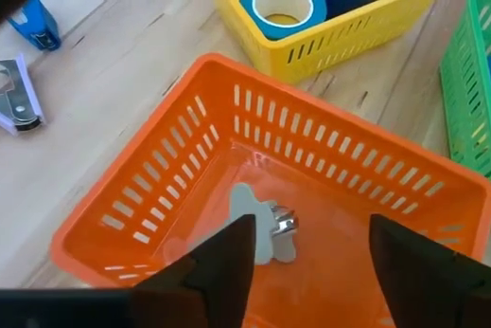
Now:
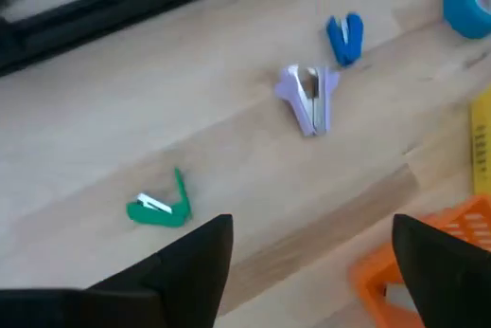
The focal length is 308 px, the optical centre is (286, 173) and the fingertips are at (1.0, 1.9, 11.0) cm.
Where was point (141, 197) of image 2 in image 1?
out of view
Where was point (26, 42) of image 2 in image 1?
out of view
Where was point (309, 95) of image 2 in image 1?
[5, 90]
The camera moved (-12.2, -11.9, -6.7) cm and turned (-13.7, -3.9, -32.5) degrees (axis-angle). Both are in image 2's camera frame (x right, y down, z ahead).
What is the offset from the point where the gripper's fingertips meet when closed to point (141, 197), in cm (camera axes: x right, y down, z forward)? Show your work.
In image 1: out of view, so can't triangulate
Estimated depth ≈ 21.2 cm
Right of the camera = (x - centre x) * depth / focal length = (141 - 286) * 21.2 / 308 = -10.0 cm
Down from the camera = (y - centre y) * depth / focal length = (197 - 173) * 21.2 / 308 = 1.7 cm
From the fingertips = (right, down, depth) - fingertips = (-10.0, 1.7, 21.2) - (1.0, 1.9, 11.0) = (-11.0, -0.2, 10.2) cm
Between the fingers? no
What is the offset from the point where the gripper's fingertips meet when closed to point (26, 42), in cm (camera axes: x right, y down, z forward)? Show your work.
In image 1: out of view, so can't triangulate
Estimated depth ≈ 20.3 cm
Right of the camera ≈ -17.5 cm
Down from the camera ≈ -8.8 cm
From the fingertips = (right, down, depth) - fingertips = (-17.5, -8.8, 20.3) - (1.0, 1.9, 11.0) = (-18.5, -10.7, 9.3) cm
Between the fingers? no
